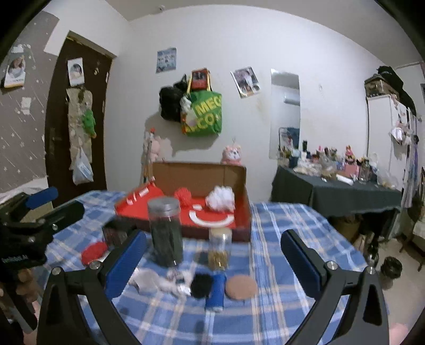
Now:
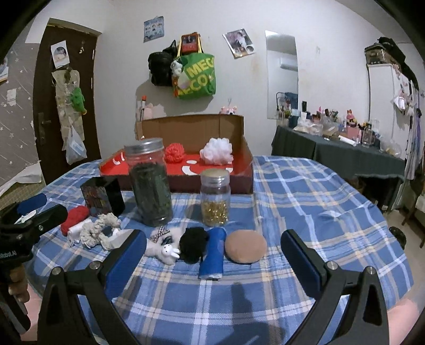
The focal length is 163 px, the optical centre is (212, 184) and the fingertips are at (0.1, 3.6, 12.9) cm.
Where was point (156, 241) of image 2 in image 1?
[171, 280]
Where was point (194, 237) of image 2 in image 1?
[203, 280]
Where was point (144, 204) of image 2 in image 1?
[160, 248]
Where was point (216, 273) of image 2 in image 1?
[218, 306]
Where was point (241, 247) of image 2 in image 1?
[238, 289]
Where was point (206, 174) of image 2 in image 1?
[213, 232]
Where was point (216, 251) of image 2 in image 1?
[218, 291]
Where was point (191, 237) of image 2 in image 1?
[200, 281]
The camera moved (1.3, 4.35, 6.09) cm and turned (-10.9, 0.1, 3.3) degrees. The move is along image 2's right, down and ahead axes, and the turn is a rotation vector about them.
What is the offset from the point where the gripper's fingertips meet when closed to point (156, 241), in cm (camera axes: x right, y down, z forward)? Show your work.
Match in image 1: (171, 280)
Lens distortion: too large to triangulate
Depth ≈ 19.4 cm
Right of the camera ≈ -7.3 cm
Down from the camera ≈ 7.5 cm
From the fingertips = (right, down, depth) − fingertips = (-7.3, 7.5, 19.4) − (0.1, 3.6, 12.9) = (-7.4, 3.9, 6.5) cm
Would the fingertips close on that exact spot? no
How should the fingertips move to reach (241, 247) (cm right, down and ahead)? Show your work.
Match in image 1: (238, 289)
Lens distortion: too large to triangulate
Depth ≈ 18.4 cm
Right of the camera ≈ 3.5 cm
Down from the camera ≈ 7.6 cm
From the fingertips = (right, down, depth) − fingertips = (3.5, 7.6, 18.4) − (0.1, 3.6, 12.9) = (3.4, 4.0, 5.5) cm
Would the fingertips close on that exact spot? no
